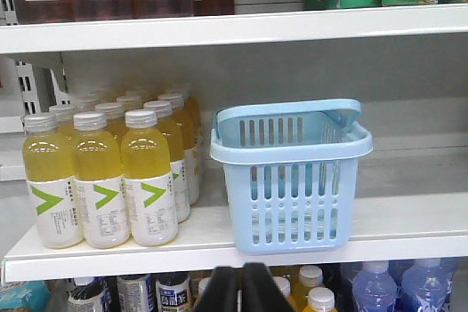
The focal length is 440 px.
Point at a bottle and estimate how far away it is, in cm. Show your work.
Pixel: (48, 163)
Edge pixels: (41, 114), (60, 247)
Size in the image = sqrt((60 - 41)^2 + (247 - 114)^2) = 134 px
Real size ≈ 18.4 cm
Distance from the camera = focal length * real size / size in the image = 440 * 18.4 / 134 = 60.4 cm
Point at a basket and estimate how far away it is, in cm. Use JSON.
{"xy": [289, 154], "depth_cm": 50.0}
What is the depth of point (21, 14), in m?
0.54
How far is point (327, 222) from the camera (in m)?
0.56
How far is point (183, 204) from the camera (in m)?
0.67
